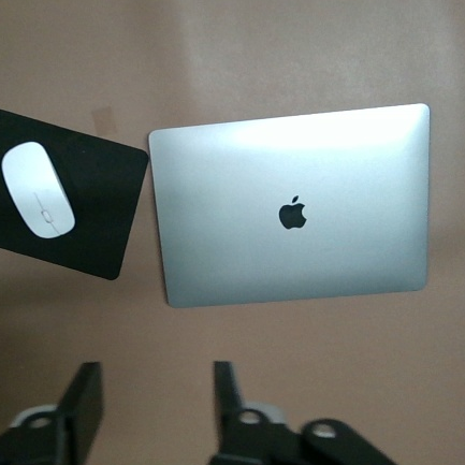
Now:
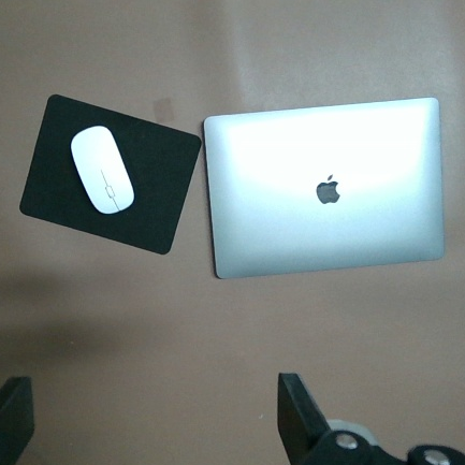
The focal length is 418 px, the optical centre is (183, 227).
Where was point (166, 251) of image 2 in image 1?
[115, 277]
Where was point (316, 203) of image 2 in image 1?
[278, 228]
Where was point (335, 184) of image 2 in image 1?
[301, 206]
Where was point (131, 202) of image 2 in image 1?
[72, 226]
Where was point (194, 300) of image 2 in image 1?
[146, 328]
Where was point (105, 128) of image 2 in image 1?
[39, 144]
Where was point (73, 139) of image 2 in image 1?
[4, 157]
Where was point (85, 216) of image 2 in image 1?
[25, 240]
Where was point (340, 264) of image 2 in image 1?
[306, 294]
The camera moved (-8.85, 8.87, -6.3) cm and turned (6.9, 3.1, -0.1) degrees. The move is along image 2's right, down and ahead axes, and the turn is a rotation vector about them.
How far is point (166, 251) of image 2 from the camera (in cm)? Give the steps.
Match in image 1: (115, 277)
Lens distortion: small
With the camera's turn undone = (115, 277) rotated by (-6.9, -3.1, 0.1) degrees = (90, 330)
Parallax in y = 330 - 251 = 79 px
Pixels from centre = 330 - 227 = 103 px
Depth = (focal length * move down - pixels from centre * move ahead) / parallax = (418 * 8.87 - 103 * (-6.3)) / 79 = (3707.66 - (-648.9)) / 79 = 4356.56 / 79 = 55.1 cm
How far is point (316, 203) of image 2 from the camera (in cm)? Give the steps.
Match in image 1: (278, 228)
Lens distortion: small
With the camera's turn undone = (278, 228) rotated by (-6.9, -3.1, 0.1) degrees = (255, 278)
Parallax in y = 278 - 203 = 75 px
Pixels from centre = 278 - 227 = 51 px
Depth = (focal length * move down - pixels from centre * move ahead) / parallax = (418 * 8.87 - 51 * (-6.3)) / 75 = (3707.66 - (-321.3)) / 75 = 4028.96 / 75 = 53.7 cm
